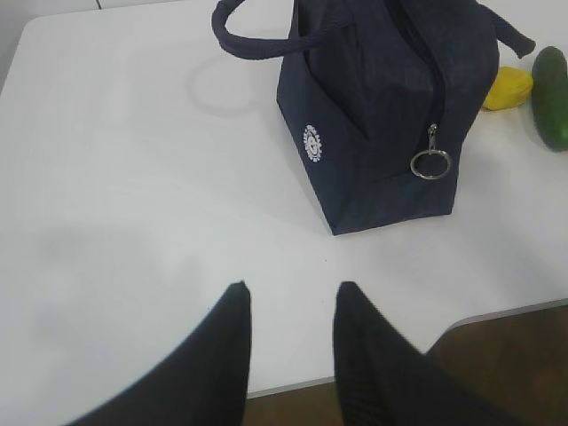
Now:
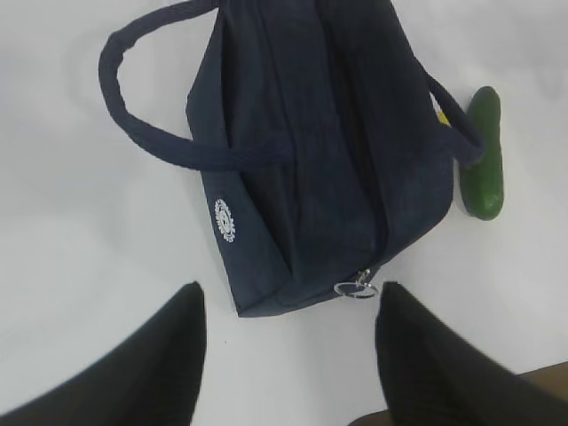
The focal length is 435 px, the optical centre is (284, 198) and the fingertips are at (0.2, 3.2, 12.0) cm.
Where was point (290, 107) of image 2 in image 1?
out of view
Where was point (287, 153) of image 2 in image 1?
[347, 18]
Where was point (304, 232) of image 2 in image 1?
[369, 77]
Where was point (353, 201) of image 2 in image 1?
[408, 55]
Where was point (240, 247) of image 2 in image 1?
[326, 158]
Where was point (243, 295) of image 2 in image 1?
[333, 210]
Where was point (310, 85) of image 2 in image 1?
out of view
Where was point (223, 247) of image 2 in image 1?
[312, 172]
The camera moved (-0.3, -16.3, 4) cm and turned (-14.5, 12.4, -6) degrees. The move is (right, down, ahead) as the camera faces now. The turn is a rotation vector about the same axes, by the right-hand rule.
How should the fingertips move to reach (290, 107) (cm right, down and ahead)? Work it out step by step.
Match in image 1: out of view, so can't triangulate
Depth ≈ 22.8 cm
Right of the camera = (x - centre x) * depth / focal length = (290 - 284) * 22.8 / 435 = 0.3 cm
Down from the camera = (y - centre y) * depth / focal length = (107 - 198) * 22.8 / 435 = -4.8 cm
Offset = (right, down, depth) - fingertips = (0.3, -4.8, 22.8) - (0.2, 3.2, 12.0) = (0.1, -8.0, 10.8) cm
Would the fingertips close on that exact spot? no
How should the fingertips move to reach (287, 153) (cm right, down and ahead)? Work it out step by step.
Match in image 1: (347, 18)
Lens distortion: small
With the camera's turn undone = (347, 18) rotated by (14.5, -12.4, 6) degrees = (282, -122)
Parallax in y = -122 - 153 = -275 px
Pixels from centre = -122 - 198 = -320 px
Depth = (focal length * move down - pixels from centre * move ahead) / parallax = (435 * (-16.3) - (-320) * 4) / (-275) = (-7090.5 - (-1280)) / (-275) = -5810.5 / (-275) = 21.1 cm
Right of the camera = (x - centre x) * depth / focal length = (287 - 284) * 21.1 / 435 = 0.1 cm
Down from the camera = (y - centre y) * depth / focal length = (153 - 198) * 21.1 / 435 = -2.2 cm
Offset = (right, down, depth) - fingertips = (0.1, -2.2, 21.1) - (0.2, 3.2, 12.0) = (-0.1, -5.4, 9.1) cm
Would the fingertips close on that exact spot? no
